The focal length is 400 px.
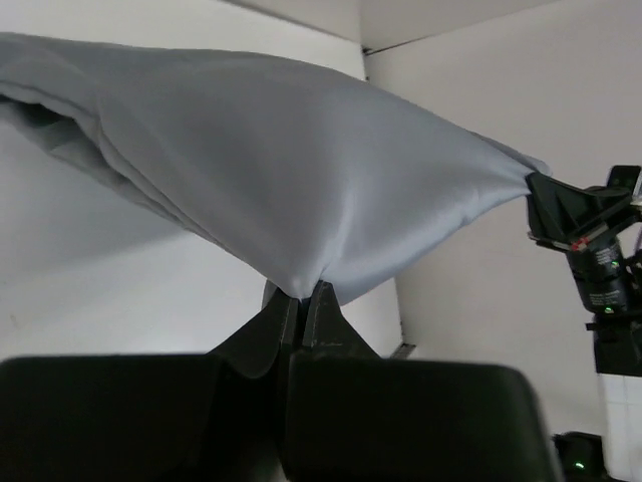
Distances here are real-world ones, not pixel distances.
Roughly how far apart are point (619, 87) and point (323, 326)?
84.9 cm

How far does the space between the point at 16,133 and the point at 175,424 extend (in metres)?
0.392

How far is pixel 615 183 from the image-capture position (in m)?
0.482

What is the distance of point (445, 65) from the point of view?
2.746ft

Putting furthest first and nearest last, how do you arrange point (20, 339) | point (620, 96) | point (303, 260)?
1. point (620, 96)
2. point (20, 339)
3. point (303, 260)

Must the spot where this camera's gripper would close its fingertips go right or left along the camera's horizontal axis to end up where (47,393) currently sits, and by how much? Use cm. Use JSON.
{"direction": "left", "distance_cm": 1.6}

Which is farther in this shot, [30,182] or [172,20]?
[172,20]

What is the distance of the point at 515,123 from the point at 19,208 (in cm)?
82.6

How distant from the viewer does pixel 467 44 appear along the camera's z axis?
80.4 cm

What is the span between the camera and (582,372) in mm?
838

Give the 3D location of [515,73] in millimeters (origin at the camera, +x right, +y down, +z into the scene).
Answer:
(384, -338, 772)

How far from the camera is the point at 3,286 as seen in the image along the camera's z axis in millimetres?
312

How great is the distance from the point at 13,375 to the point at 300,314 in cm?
8.0

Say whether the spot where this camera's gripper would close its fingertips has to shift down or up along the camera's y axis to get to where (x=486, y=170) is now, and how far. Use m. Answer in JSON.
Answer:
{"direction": "up", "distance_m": 0.085}

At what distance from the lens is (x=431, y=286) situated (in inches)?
38.38

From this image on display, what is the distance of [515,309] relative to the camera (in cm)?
88.2

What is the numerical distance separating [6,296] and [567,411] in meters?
1.038

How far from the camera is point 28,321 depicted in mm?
326

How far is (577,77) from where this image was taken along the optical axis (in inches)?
28.36

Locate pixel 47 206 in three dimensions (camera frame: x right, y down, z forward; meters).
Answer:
(-0.238, -0.033, 0.340)

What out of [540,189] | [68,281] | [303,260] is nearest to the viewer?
[303,260]

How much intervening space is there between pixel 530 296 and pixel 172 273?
2.482 feet

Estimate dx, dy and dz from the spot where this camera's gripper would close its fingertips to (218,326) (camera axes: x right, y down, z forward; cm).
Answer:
(-12.3, 8.7, 34.6)

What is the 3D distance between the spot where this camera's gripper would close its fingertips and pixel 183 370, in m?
0.116

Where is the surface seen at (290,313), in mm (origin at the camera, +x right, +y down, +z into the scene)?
(-8, 19, 107)

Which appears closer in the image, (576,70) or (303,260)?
(303,260)
